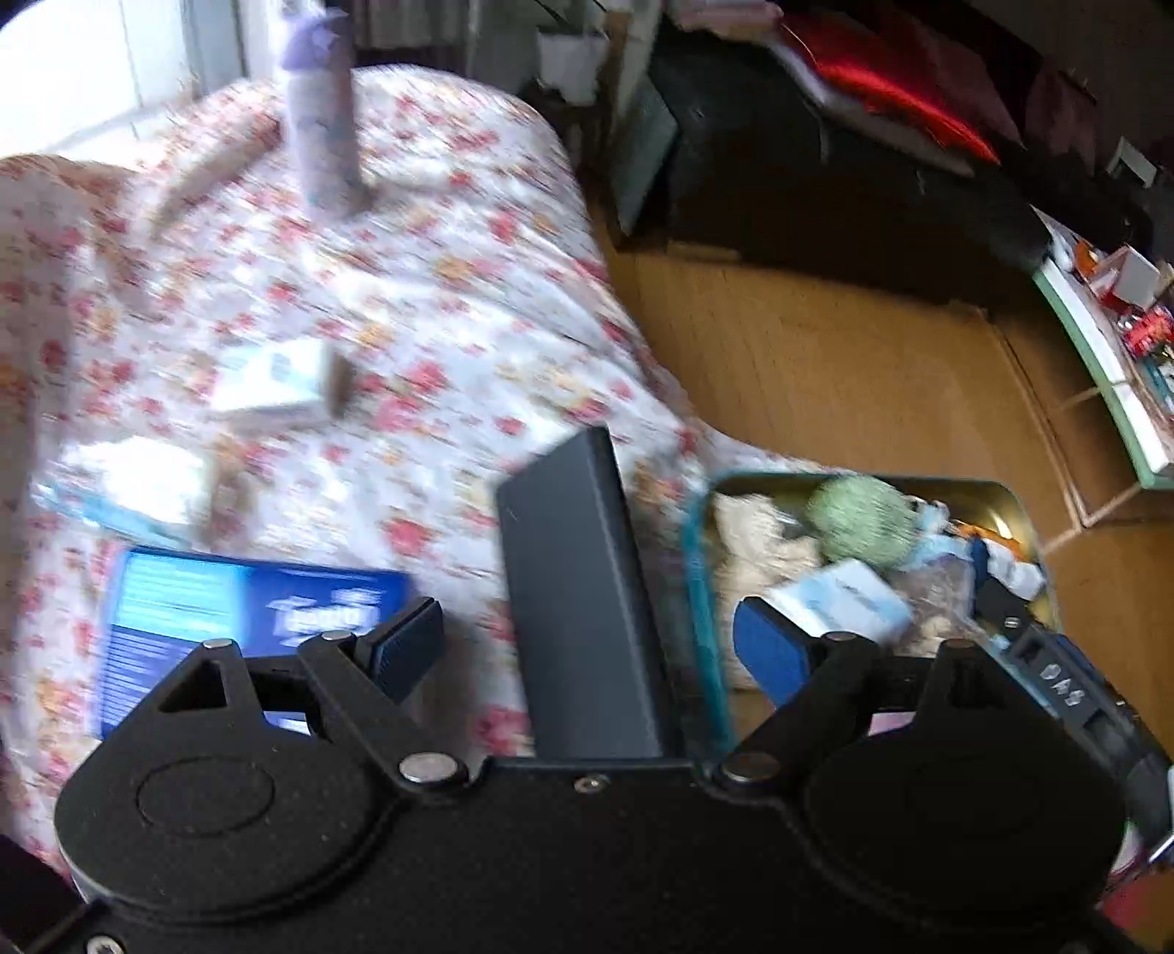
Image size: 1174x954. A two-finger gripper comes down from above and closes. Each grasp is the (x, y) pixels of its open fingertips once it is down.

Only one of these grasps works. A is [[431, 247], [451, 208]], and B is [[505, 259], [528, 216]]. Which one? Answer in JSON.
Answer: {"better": "B", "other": "slips"}

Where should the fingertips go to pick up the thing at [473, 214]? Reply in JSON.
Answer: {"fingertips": [[506, 254], [517, 214]]}

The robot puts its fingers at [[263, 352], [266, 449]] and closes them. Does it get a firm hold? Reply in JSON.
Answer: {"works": true}

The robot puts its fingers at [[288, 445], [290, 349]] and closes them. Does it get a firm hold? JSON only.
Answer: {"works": true}

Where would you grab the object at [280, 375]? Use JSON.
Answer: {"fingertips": [[219, 424], [351, 368]]}

